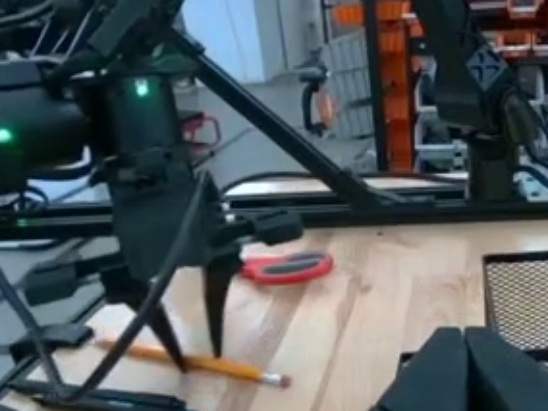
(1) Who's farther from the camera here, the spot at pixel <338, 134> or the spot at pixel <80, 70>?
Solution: the spot at pixel <338, 134>
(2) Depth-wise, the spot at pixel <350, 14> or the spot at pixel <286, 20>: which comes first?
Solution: the spot at pixel <350, 14>
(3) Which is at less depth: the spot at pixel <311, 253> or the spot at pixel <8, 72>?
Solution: the spot at pixel <8, 72>
